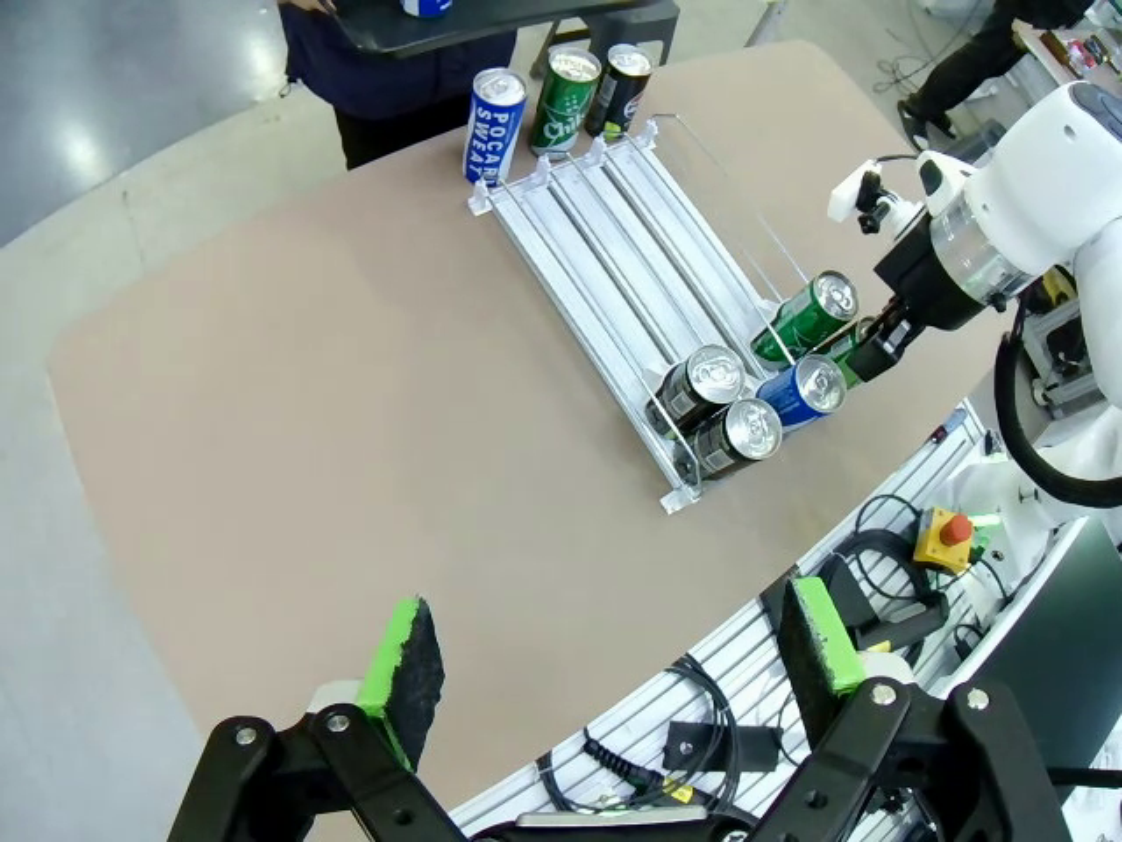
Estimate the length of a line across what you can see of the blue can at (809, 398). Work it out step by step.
Actual span ~ 4.7 cm
Endpoints: (790, 368), (820, 416)
Span in the image = sqrt((820 - 790)**2 + (416 - 368)**2) = 57 px
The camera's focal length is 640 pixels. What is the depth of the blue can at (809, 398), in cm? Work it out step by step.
Depth = focal length * actual span / span in the image = 640 * 4.7 / 57 = 52.8 cm
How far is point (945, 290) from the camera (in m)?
0.391
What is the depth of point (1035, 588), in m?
0.778
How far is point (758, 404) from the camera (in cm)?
50.1
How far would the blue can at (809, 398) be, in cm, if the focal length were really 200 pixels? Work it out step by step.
Depth = focal length * actual span / span in the image = 200 * 4.7 / 57 = 16.5 cm
